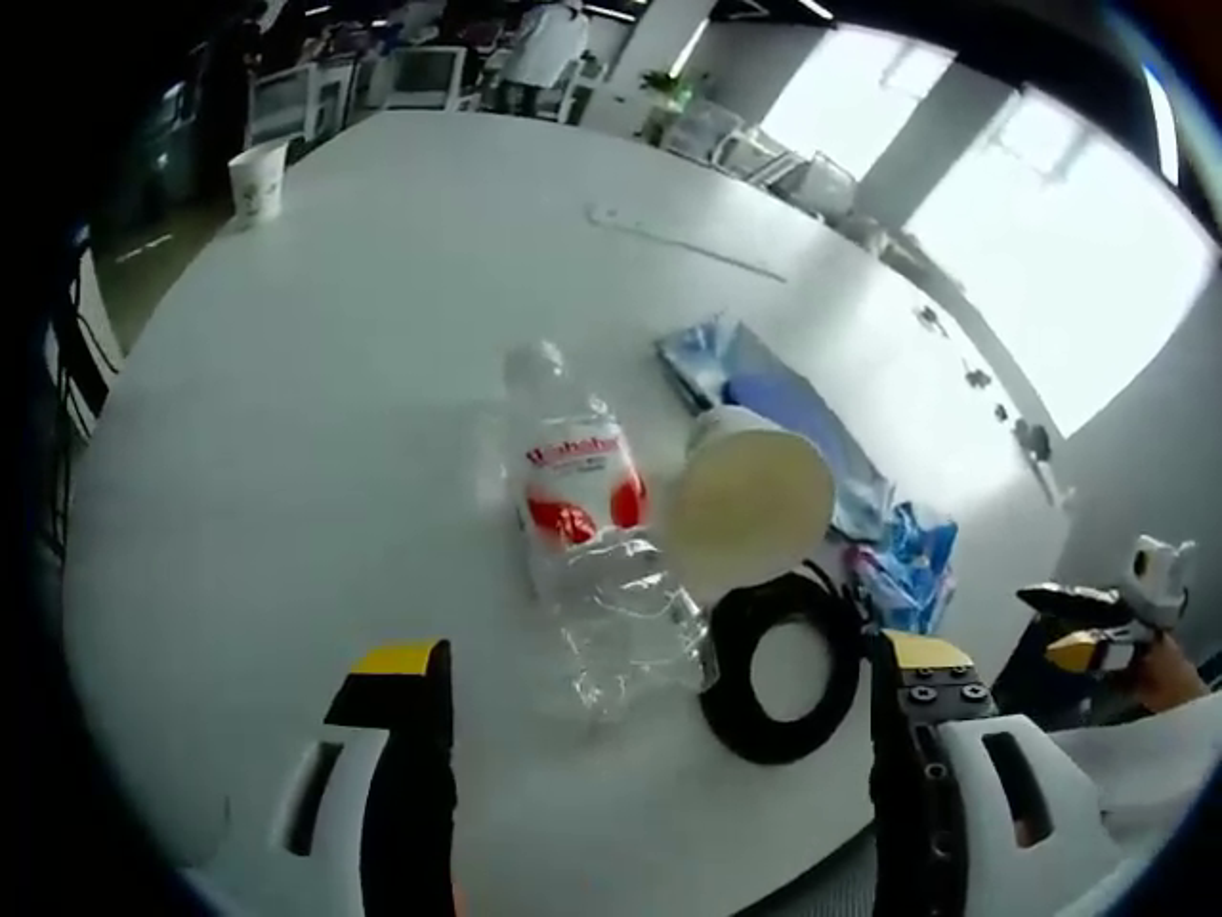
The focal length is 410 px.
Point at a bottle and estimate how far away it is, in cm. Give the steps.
Pixel: (600, 520)
Edge pixels: (528, 550), (647, 503)
Size in the image = √((647 - 528)² + (550 - 503)²) = 128 px
True size ≈ 4.8 cm
Depth = focal length × true size / size in the image = 410 × 4.8 / 128 = 15.4 cm
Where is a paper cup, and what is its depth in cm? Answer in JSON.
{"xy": [753, 501], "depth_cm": 16.2}
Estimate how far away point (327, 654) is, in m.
0.115
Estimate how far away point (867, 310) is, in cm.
63.7
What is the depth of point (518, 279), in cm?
28.1
